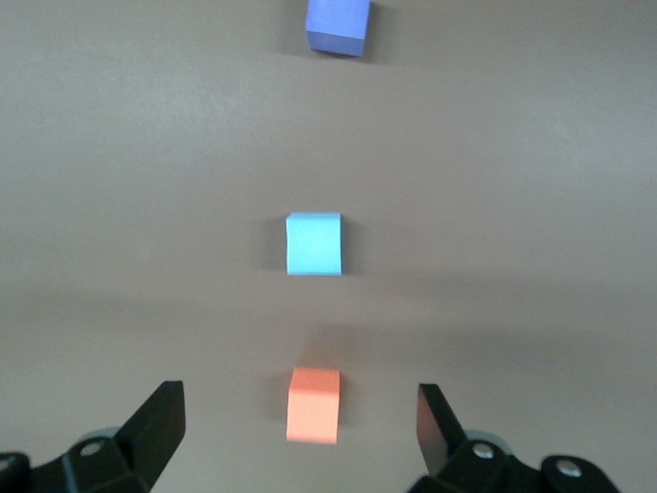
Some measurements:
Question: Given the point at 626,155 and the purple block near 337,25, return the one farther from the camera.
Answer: The point at 626,155 is farther.

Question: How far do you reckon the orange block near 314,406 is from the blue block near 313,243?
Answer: Estimated: 7.7 inches.

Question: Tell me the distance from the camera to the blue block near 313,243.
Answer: It's about 17.2 inches away.

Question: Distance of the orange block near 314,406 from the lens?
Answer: It's roughly 18.5 inches from the lens.

